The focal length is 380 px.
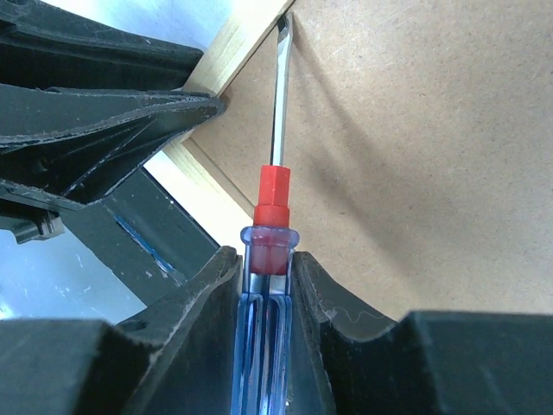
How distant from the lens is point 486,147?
14.2cm

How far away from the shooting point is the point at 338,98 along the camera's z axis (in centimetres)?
15.7

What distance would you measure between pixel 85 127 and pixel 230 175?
0.092 meters

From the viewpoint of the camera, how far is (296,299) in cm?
9.0

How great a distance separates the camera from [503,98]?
5.17 inches

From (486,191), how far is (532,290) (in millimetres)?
53

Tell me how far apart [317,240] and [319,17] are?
10.9cm

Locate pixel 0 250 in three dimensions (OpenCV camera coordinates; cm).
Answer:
(-33.2, 5.1, 44.1)

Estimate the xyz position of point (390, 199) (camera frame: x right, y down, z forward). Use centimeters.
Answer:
(5.2, -0.4, 17.1)

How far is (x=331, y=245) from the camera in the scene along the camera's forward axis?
201 mm

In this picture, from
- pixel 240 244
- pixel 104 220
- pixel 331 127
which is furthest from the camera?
pixel 104 220

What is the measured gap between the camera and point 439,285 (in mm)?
184

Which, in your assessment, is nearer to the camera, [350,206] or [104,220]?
[350,206]

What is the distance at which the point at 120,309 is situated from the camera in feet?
1.218

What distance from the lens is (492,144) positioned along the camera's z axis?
0.140 meters

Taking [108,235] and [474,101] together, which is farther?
[108,235]

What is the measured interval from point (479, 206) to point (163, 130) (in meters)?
0.140

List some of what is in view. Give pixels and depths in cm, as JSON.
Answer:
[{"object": "flat-blade screwdriver", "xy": [274, 216], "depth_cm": 12.8}, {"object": "panel", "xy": [469, 130], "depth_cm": 14.1}]
